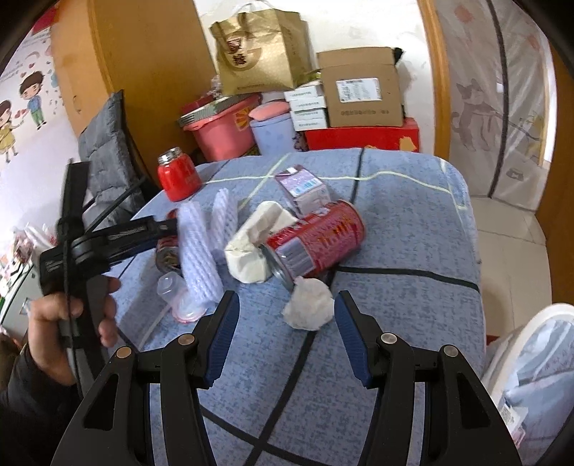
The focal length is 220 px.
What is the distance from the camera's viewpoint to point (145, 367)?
0.06m

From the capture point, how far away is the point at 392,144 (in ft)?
2.04

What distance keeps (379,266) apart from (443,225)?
0.330 feet

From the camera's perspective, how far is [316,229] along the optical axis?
0.584ft

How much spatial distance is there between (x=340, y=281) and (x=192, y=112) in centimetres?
82.6

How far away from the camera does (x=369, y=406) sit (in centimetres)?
10.2

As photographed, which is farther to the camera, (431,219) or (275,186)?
(275,186)

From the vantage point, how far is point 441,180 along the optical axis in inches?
10.63

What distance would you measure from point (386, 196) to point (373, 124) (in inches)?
19.32

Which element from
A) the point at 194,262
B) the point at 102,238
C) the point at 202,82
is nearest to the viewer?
the point at 102,238

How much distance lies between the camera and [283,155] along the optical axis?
1.472 ft

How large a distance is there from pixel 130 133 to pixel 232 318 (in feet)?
2.63

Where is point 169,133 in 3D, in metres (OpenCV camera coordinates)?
(-0.462, -0.398, 0.722)

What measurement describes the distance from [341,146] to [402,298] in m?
0.65

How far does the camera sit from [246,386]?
134 millimetres

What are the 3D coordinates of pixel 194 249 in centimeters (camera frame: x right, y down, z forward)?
(-9.0, 1.5, 20.2)

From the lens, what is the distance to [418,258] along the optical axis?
6.92 inches

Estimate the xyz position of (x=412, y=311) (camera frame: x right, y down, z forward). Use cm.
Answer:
(9.7, 5.9, 14.2)

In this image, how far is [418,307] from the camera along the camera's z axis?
0.469 ft

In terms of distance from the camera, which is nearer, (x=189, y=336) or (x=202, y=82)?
(x=189, y=336)

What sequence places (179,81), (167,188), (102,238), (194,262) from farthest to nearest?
(179,81) > (167,188) > (194,262) > (102,238)

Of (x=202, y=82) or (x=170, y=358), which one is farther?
(x=202, y=82)

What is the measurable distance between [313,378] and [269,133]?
78.6 centimetres
